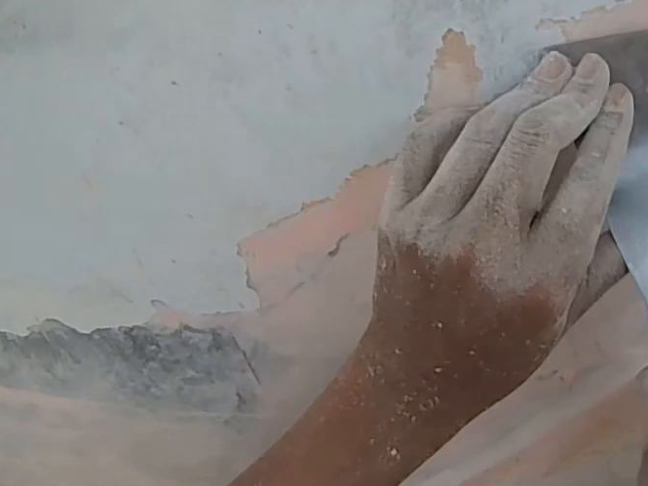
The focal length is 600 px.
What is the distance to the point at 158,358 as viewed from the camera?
0.32 meters

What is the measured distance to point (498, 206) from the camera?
0.559ft

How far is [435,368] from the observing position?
0.20 meters

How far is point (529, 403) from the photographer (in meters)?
0.32

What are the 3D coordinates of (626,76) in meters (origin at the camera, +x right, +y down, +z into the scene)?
(0.106, -0.059, 0.187)

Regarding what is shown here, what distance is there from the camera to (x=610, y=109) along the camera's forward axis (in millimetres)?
182

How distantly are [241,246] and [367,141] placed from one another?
77 mm

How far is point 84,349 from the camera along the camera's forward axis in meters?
0.32

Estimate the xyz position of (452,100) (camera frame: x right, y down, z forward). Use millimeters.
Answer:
(47, -53, 213)

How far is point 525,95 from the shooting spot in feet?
0.61

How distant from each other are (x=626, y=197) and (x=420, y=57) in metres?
0.09

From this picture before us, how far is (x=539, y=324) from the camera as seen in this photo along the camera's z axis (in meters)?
0.17

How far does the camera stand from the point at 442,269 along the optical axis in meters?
0.18

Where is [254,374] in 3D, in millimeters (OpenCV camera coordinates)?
(-39, 71, 318)
